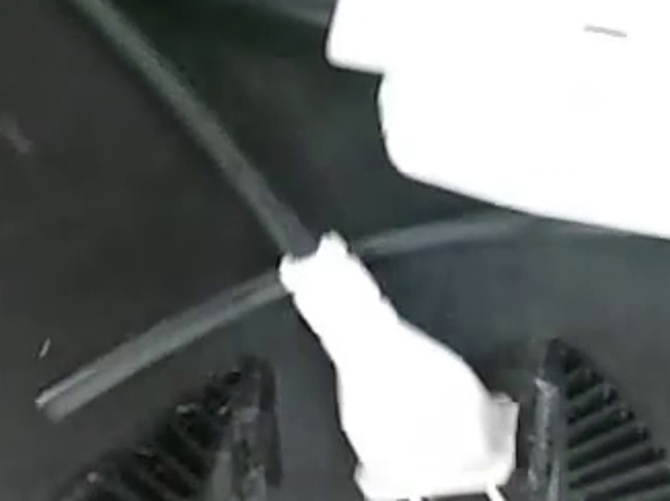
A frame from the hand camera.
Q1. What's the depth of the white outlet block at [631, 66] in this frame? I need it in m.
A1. 0.096

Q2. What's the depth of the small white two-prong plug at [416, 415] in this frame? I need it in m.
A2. 0.130

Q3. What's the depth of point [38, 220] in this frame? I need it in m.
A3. 0.132

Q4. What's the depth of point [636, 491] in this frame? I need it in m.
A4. 0.098

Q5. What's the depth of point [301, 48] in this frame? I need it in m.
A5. 0.118

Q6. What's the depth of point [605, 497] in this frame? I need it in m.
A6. 0.097

